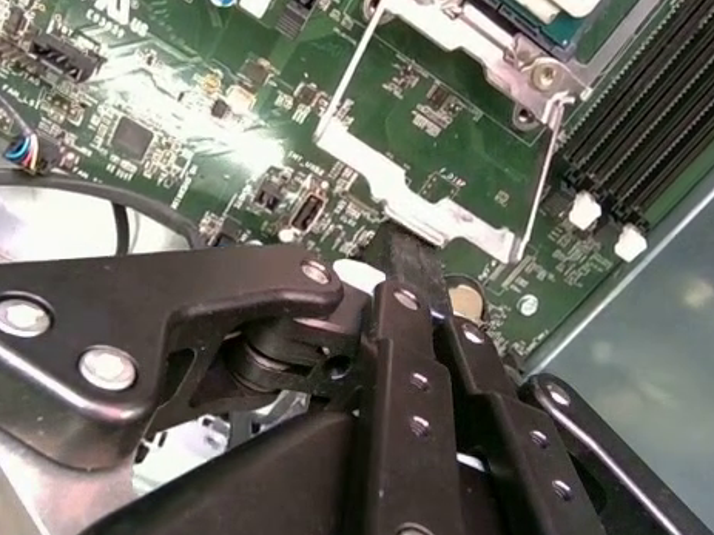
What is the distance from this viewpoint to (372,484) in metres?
0.067

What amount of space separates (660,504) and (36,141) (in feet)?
0.595

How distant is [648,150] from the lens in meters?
0.196

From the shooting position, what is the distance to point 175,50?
0.603 ft

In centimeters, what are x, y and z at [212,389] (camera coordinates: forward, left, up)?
(10.4, 2.5, -2.1)

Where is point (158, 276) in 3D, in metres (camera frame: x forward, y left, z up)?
(0.090, 0.029, -0.001)

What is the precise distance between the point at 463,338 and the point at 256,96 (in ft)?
0.346

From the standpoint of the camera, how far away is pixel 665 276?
0.199m

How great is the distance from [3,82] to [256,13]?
3.36 inches

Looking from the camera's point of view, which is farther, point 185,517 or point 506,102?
point 506,102

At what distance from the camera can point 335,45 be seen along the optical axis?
0.184 m

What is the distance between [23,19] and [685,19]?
191mm

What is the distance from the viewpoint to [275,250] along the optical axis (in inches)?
4.64

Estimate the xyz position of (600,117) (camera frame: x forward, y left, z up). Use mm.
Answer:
(192, -75, 46)

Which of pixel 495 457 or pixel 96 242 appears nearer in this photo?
pixel 495 457

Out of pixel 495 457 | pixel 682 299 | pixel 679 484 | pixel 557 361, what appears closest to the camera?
pixel 495 457

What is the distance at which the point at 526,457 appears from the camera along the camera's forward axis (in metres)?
0.087

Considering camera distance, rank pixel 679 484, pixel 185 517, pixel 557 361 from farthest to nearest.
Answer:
pixel 557 361 → pixel 679 484 → pixel 185 517

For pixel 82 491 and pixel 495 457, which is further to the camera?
pixel 495 457

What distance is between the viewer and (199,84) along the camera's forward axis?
0.188 metres

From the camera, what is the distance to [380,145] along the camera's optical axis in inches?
7.79

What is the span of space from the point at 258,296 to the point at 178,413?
0.023m
